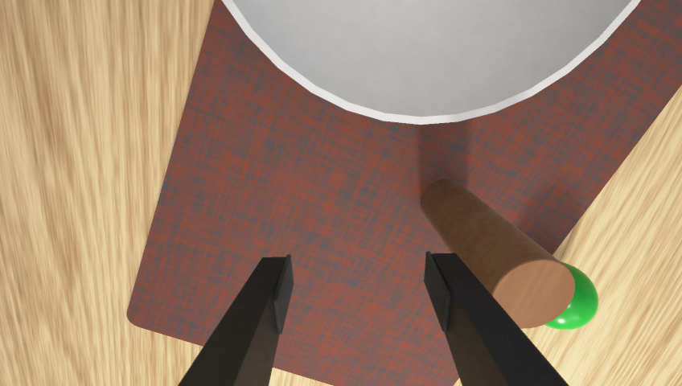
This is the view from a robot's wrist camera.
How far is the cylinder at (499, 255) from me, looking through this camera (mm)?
109 millimetres

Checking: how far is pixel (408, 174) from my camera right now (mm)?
181 millimetres

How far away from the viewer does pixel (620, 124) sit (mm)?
176 millimetres

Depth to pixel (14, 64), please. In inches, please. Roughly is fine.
6 inches

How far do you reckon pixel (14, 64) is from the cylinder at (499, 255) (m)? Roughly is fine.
0.24 metres

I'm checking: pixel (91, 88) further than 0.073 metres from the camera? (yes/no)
yes

